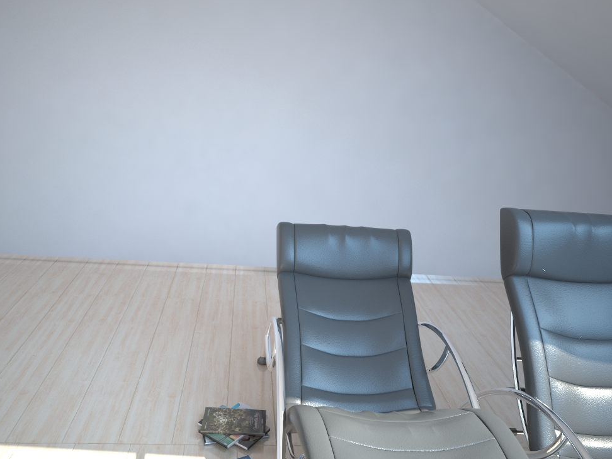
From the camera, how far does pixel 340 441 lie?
1.69 m

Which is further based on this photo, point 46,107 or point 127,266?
point 127,266

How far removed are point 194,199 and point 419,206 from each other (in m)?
1.93

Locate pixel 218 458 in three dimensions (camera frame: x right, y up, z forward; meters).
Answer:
(-0.41, -1.06, 2.59)

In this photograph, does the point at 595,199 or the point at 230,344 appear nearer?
the point at 230,344

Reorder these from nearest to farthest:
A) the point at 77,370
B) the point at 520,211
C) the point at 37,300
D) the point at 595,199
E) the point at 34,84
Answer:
1. the point at 520,211
2. the point at 77,370
3. the point at 37,300
4. the point at 34,84
5. the point at 595,199

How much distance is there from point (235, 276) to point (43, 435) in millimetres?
2270

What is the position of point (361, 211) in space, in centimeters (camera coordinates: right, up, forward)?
(48, 16, 483)

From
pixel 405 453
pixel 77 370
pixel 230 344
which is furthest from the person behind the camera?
pixel 230 344

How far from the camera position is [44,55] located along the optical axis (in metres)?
4.23

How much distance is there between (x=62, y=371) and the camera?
3.16 m

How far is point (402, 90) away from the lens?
15.0 ft

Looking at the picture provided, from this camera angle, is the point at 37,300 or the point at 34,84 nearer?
the point at 37,300

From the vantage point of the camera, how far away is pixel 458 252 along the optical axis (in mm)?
5037

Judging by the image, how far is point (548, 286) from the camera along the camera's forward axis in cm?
247

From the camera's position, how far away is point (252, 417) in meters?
2.81

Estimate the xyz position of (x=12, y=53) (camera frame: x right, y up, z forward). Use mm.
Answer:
(-2196, 1316, 4199)

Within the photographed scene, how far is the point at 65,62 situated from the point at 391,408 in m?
3.50

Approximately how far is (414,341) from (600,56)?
2587 millimetres

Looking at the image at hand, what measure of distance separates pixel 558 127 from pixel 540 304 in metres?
2.89

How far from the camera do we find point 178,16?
4230 millimetres

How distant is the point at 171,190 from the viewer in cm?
462

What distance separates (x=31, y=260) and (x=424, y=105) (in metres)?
3.51
